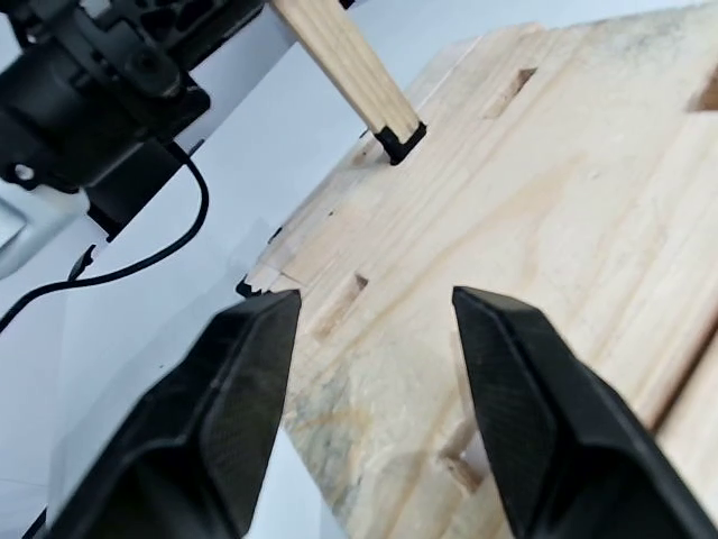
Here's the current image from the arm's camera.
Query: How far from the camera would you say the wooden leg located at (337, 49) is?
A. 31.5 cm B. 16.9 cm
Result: B. 16.9 cm
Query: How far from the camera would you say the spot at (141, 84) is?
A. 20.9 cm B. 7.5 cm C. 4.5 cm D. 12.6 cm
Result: D. 12.6 cm
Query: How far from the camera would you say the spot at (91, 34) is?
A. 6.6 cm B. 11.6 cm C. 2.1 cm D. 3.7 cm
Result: B. 11.6 cm
